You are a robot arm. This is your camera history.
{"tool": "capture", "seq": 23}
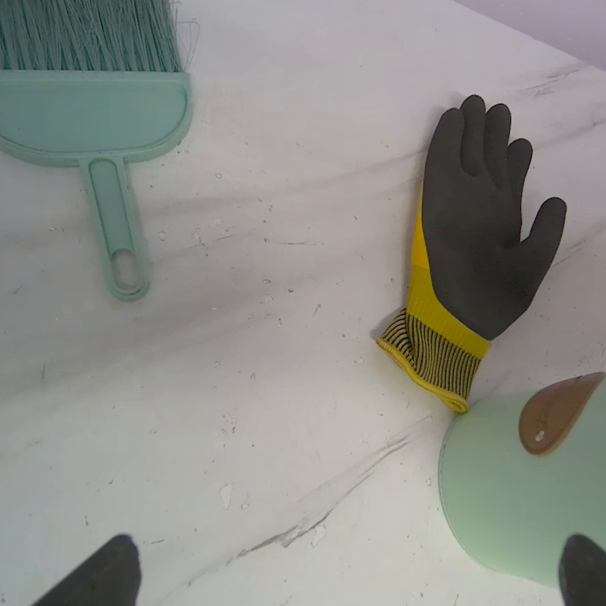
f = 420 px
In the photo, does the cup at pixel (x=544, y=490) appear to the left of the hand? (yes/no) No
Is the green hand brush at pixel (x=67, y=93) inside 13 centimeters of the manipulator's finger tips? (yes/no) No
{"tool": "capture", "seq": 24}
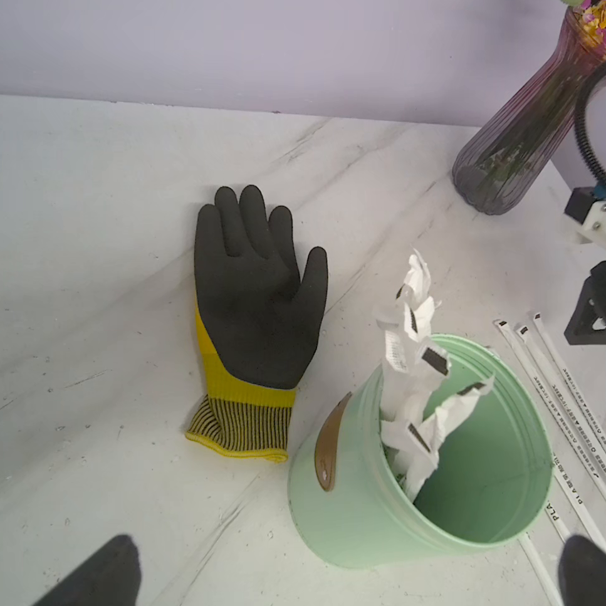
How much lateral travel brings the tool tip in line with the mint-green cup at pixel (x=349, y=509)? 0.3 centimeters left or so.
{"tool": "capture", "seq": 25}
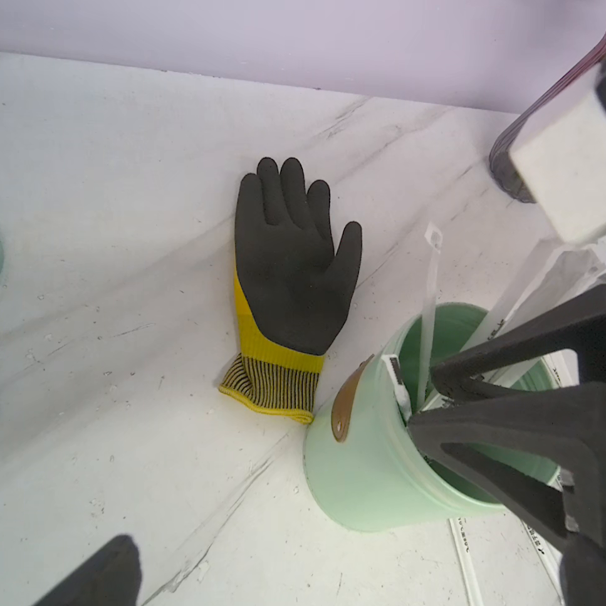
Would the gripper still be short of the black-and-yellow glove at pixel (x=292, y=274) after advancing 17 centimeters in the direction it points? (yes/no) Yes
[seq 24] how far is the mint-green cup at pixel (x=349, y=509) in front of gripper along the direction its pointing That'd be 9.9 centimeters.
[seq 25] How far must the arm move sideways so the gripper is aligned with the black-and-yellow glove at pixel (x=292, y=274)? 5.5 centimeters left or so.
